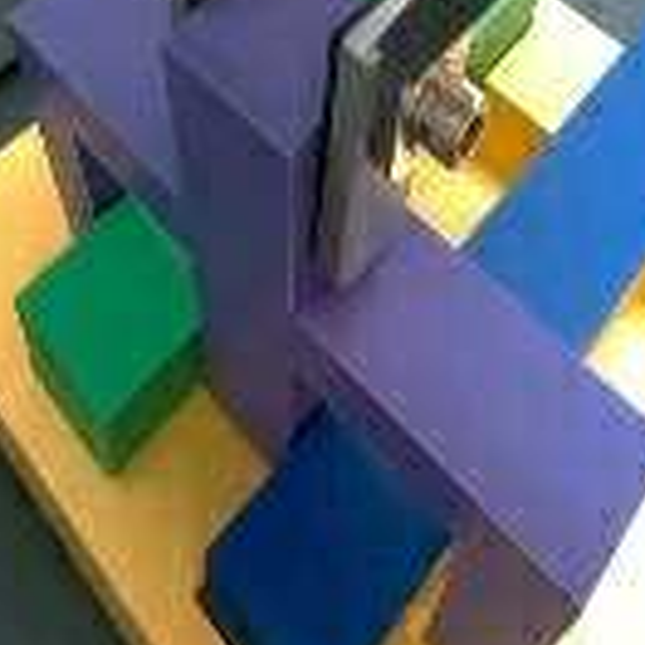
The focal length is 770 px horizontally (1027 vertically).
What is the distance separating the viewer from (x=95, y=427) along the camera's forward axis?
0.190m

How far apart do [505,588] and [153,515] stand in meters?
0.099

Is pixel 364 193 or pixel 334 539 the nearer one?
pixel 364 193

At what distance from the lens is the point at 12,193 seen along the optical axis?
24.3 cm

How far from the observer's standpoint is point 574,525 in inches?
5.18

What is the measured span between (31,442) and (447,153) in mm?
141

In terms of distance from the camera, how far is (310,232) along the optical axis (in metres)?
0.136

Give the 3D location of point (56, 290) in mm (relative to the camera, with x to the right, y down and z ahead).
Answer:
(-70, -6, 194)

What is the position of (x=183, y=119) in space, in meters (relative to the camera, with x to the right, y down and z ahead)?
(-0.025, -0.028, 0.137)

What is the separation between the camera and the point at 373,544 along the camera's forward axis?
0.175 meters

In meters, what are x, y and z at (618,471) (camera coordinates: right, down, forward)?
(0.050, 0.019, 0.136)

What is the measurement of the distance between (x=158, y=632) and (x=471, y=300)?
0.101m

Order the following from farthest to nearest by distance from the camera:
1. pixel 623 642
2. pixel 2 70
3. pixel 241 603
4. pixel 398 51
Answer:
pixel 2 70 > pixel 623 642 > pixel 241 603 > pixel 398 51

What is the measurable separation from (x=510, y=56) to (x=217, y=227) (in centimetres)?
17.2

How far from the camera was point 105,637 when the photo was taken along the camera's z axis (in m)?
0.237

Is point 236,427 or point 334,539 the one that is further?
point 236,427

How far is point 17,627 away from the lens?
23.6 cm

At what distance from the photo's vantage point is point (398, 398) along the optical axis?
0.140m

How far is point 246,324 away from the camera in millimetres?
167

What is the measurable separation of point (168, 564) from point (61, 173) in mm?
87

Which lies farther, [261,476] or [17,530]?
[17,530]

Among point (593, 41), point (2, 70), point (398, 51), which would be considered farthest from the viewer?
point (2, 70)

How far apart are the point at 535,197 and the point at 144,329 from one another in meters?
0.112
